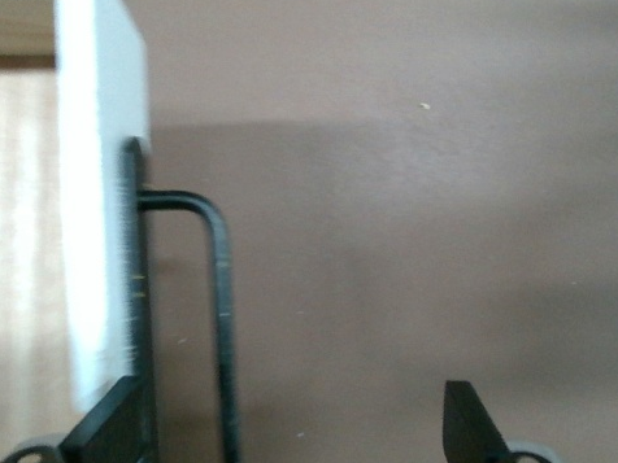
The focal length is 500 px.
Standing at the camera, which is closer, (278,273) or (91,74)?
(91,74)

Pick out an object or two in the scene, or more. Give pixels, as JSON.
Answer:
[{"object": "handle bar", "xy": [221, 331]}]

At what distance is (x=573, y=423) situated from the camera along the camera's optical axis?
0.346m

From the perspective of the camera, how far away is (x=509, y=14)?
352 millimetres

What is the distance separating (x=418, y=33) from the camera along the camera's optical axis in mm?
348

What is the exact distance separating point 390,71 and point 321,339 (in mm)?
189

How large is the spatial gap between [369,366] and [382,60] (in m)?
0.210

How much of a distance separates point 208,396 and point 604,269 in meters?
0.289

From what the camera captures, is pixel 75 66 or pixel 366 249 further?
pixel 366 249

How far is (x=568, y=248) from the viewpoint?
0.349 meters

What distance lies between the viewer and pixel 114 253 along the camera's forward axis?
15.7 cm

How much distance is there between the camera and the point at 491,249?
1.136 feet

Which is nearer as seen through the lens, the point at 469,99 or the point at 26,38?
the point at 26,38

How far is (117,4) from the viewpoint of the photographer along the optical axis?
7.16 inches

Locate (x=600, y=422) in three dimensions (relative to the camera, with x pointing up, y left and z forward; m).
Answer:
(-0.135, -0.205, 0.347)

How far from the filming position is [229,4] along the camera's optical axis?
340 mm

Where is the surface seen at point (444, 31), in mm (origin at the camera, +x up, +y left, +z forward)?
(142, -96, 349)

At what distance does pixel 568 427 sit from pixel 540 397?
0.029 m
